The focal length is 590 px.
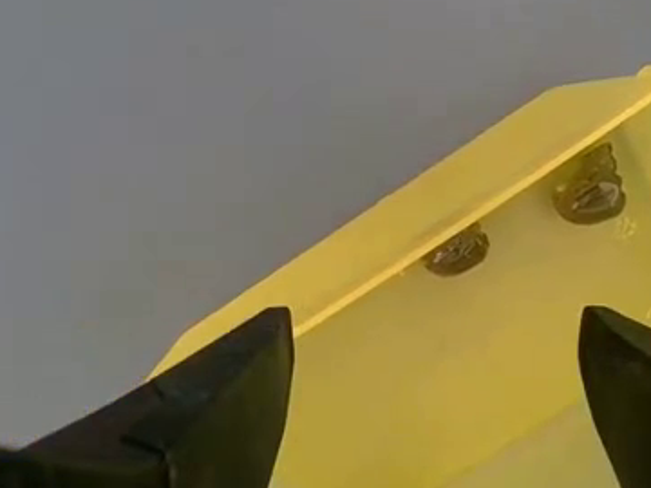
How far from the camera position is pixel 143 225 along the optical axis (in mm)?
189

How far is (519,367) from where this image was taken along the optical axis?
8.11 inches

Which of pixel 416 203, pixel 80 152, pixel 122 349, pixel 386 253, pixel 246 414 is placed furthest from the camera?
pixel 122 349

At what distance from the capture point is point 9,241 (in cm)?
19.1

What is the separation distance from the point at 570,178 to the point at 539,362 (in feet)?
0.224

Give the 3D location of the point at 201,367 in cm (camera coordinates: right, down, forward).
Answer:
(-1.6, 1.6, 8.0)

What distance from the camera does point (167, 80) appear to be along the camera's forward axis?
17.5 cm

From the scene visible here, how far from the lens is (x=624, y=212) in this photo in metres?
0.186

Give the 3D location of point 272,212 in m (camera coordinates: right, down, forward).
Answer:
(-0.016, -0.010, 0.188)

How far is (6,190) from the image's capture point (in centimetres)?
18.6

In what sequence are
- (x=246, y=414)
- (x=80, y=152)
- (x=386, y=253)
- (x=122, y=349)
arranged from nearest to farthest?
1. (x=246, y=414)
2. (x=386, y=253)
3. (x=80, y=152)
4. (x=122, y=349)

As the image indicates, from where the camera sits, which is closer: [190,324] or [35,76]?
[35,76]

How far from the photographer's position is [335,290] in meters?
0.132

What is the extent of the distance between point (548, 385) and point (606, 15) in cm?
12.7

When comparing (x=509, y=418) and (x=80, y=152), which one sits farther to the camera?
(x=509, y=418)

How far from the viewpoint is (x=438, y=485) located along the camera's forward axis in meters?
0.223

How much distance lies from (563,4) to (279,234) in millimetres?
111

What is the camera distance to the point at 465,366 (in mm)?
205

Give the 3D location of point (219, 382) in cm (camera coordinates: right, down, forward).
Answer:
(-1.3, 1.7, 7.5)

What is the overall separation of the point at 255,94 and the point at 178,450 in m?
0.132

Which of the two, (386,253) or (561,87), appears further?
(561,87)

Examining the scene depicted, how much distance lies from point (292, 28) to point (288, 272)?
72mm
